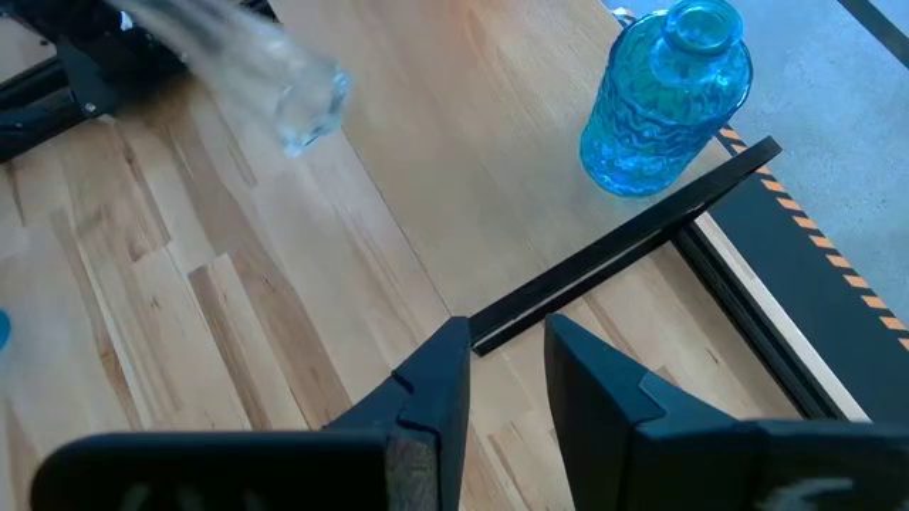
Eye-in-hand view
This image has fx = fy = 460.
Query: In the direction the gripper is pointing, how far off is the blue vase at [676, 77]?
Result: That'd be 4.3 inches.
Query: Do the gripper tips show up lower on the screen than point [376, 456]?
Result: No.
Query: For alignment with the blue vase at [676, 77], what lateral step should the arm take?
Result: About 3.1 inches to the right.
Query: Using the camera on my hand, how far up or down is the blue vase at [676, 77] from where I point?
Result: Around 2.3 inches up, I think.
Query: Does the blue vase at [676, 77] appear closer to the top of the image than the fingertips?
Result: Yes.
